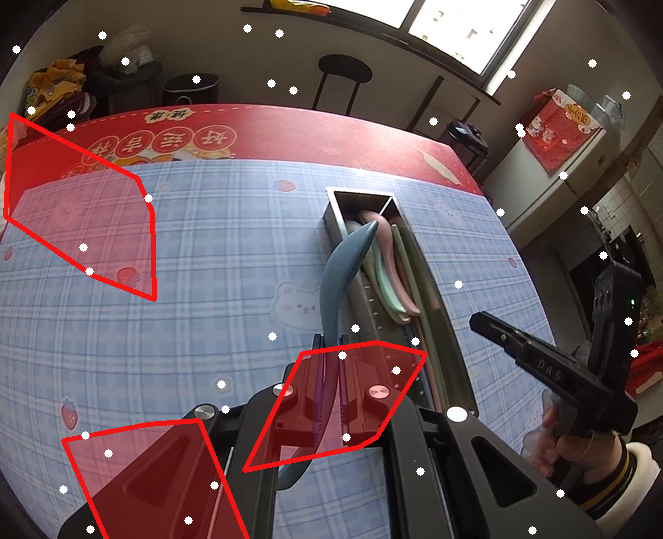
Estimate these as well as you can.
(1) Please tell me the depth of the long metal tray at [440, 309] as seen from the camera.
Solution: Estimated at 24.7cm.
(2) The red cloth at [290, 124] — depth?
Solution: It's roughly 40.6cm from the lens.
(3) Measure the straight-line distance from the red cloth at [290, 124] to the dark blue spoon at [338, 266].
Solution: Somewhere around 41.0cm.
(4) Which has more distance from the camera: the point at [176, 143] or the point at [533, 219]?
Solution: The point at [533, 219] is the farther one.
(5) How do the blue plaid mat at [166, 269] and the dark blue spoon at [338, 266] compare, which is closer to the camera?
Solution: That would be the dark blue spoon.
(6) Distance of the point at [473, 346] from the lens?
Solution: The depth is 28.5cm.
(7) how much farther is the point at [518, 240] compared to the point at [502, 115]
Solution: Depth difference is 37.4cm.
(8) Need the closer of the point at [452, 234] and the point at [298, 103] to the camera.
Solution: Should be the point at [452, 234].
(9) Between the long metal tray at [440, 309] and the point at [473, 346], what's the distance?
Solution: About 9.9cm.
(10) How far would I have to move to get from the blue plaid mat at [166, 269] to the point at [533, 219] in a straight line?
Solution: Somewhere around 196.7cm.
